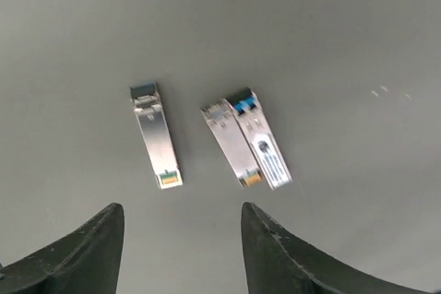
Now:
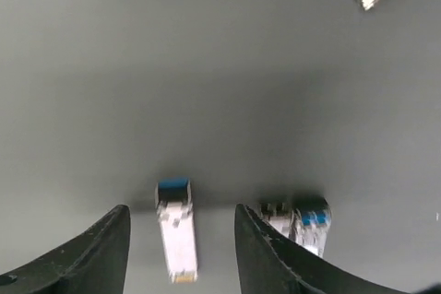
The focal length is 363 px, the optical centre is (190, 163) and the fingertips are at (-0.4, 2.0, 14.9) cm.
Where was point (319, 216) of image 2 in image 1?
[249, 101]
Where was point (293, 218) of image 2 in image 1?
[230, 110]
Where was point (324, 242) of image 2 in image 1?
[267, 125]
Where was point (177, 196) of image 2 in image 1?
[147, 92]
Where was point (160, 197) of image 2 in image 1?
[132, 95]
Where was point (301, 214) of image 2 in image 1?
[232, 105]
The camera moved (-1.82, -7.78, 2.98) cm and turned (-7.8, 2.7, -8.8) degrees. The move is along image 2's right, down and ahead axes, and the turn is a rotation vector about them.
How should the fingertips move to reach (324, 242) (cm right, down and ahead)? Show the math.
Match in image 1: (267, 125)
Lens distortion: small
With the camera's turn undone = (267, 125) rotated by (7.8, -2.7, 8.8) degrees = (260, 86)
Parallax in y = 86 - 242 = -156 px
Pixels from centre = 86 - 163 = -77 px
Depth = (focal length × move down - pixels from centre × move ahead) / parallax = (363 × (-7.78) - (-77) × 2.98) / (-156) = (-2824.14 - (-229.46)) / (-156) = -2594.68 / (-156) = 16.6 cm
Right of the camera = (x - centre x) × depth / focal length = (324 - 190) × 16.6 / 363 = 6.1 cm
Down from the camera = (y - centre y) × depth / focal length = (242 - 163) × 16.6 / 363 = 3.6 cm
From the fingertips = (right, down, depth) - fingertips = (6.1, 3.6, 16.6) - (-0.4, 2.0, 14.9) = (6.5, 1.6, 1.7) cm
Would the fingertips close on that exact spot? no
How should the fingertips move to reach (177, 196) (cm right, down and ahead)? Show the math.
Match in image 1: (147, 92)
Lens distortion: small
With the camera's turn undone = (147, 92) rotated by (7.8, -2.7, 8.8) degrees = (143, 31)
Parallax in y = 31 - 196 = -165 px
Pixels from centre = 31 - 163 = -132 px
Depth = (focal length × move down - pixels from centre × move ahead) / parallax = (363 × (-7.78) - (-132) × 2.98) / (-165) = (-2824.14 - (-393.36)) / (-165) = -2430.78 / (-165) = 14.7 cm
Right of the camera = (x - centre x) × depth / focal length = (177 - 190) × 14.7 / 363 = -0.5 cm
Down from the camera = (y - centre y) × depth / focal length = (196 - 163) × 14.7 / 363 = 1.3 cm
From the fingertips = (right, down, depth) - fingertips = (-0.5, 1.3, 14.7) - (-0.4, 2.0, 14.9) = (-0.1, -0.7, -0.2) cm
Would the fingertips close on that exact spot? yes
